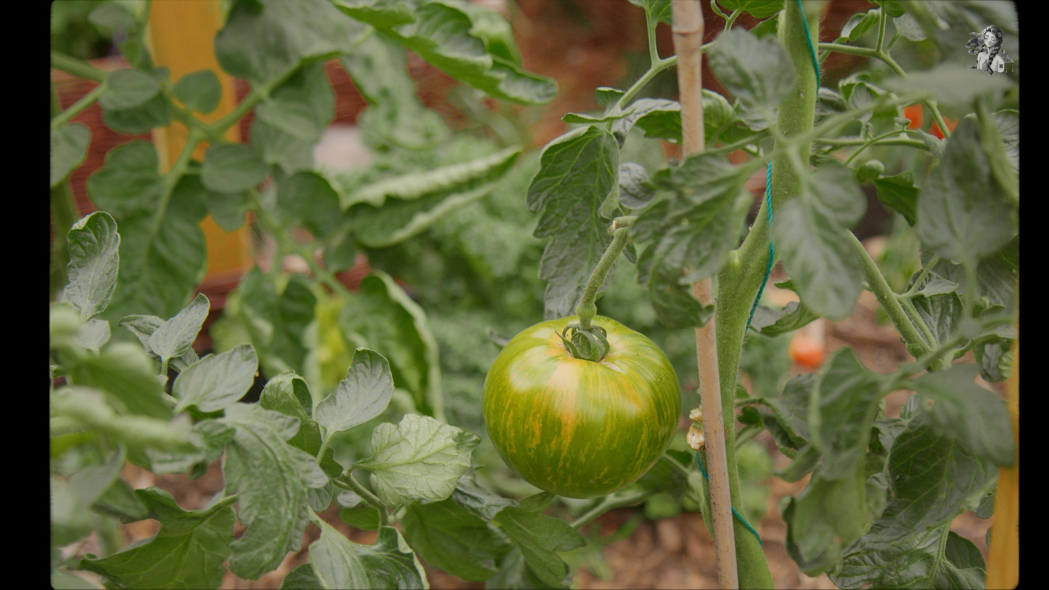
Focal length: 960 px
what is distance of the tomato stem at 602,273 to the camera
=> 33.6 cm
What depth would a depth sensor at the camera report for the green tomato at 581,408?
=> 32.8 cm
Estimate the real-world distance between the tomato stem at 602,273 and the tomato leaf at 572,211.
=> 4.5 cm
